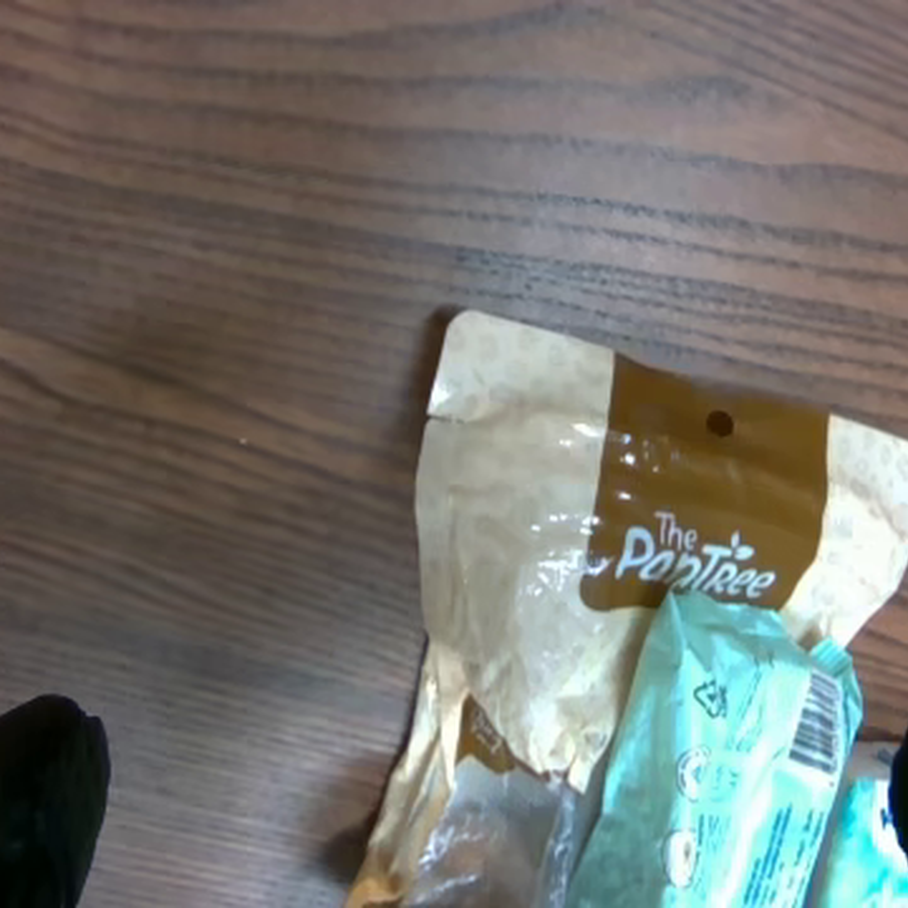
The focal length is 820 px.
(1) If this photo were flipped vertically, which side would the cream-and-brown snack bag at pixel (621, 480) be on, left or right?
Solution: right
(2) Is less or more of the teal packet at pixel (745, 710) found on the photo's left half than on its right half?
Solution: less
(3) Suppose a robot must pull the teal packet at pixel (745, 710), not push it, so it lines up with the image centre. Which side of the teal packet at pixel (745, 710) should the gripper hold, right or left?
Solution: left
